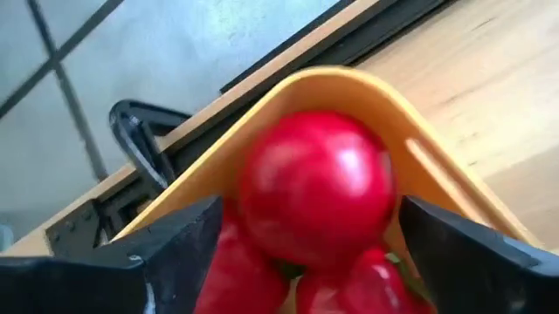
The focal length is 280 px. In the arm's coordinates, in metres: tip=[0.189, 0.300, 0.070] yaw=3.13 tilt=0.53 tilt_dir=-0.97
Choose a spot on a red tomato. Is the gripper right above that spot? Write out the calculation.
Red tomato: at (315, 188)
Going straight down, the gripper lands at: (307, 209)
Gap right in the image ~ 0.005 m
Gap up in the image ~ 0.008 m
Image right, in the arm's axes = (cos(yaw), sin(yaw)) = (cos(3.13), sin(3.13)) = (-1.000, 0.012)
Image up, in the arm's axes = (-sin(yaw), cos(yaw)) = (-0.012, -1.000)
Move = gap right * image right + gap up * image up = 0.005 * (-1.000, 0.012) + 0.008 * (-0.012, -1.000) = (-0.005, -0.008) m
Target = tip + move = (0.189, 0.300) + (-0.005, -0.008) = (0.184, 0.292) m
Distance to move = sqrt((-0.005)**2 + (-0.008)**2) = 0.009 m
Lined up (within 0.02 m)? 0.009 < 0.02, so yes
